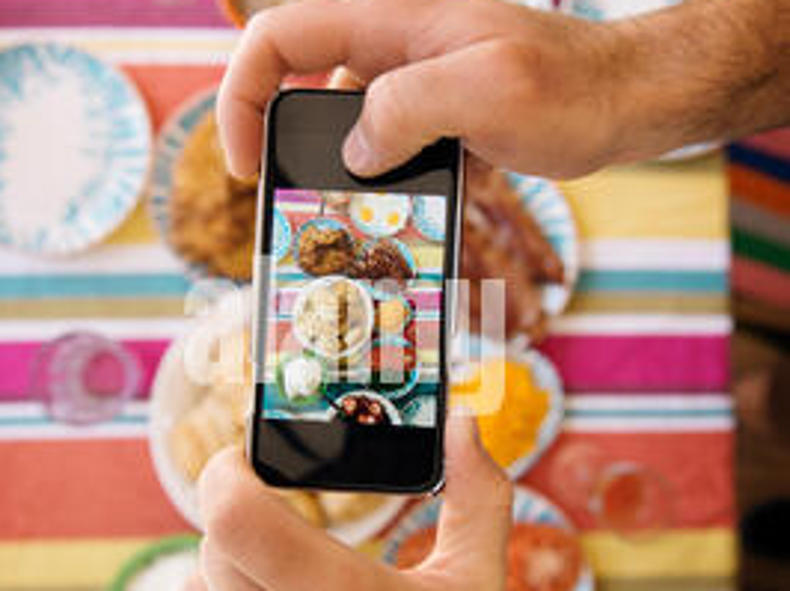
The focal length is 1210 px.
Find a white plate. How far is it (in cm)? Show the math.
Pixel: (182, 399)
Endpoints: (164, 354), (348, 544)
Size in pixels = sqrt((348 - 164)^2 + (544 - 354)^2) = 264 px
Real size: about 26.0 cm
Distance = focal length * real size / size in pixels = 1210 * 26.0 / 264 = 119.2 cm
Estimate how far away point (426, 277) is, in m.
0.902
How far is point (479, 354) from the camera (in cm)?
120.9
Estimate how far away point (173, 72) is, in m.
1.232
